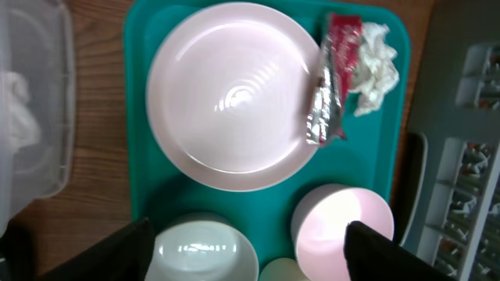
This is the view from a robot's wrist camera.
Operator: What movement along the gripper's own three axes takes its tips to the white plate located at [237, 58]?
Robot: Left by 0.014 m, up by 0.035 m and forward by 0.197 m.
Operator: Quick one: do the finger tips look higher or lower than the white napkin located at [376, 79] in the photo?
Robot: Lower.
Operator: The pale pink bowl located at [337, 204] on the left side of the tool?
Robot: No.
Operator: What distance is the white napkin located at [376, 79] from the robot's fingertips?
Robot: 0.249 m.
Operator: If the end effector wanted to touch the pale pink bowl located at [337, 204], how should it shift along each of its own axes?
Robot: Right by 0.110 m, down by 0.138 m and forward by 0.180 m.
